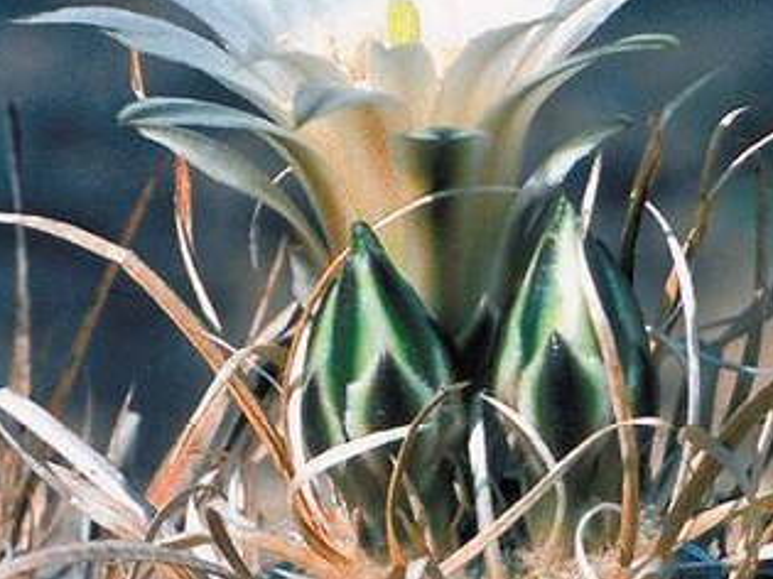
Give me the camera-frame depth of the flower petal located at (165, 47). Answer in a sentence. Along the camera's viewing axis, the flower petal located at (165, 47) is 10 inches out.
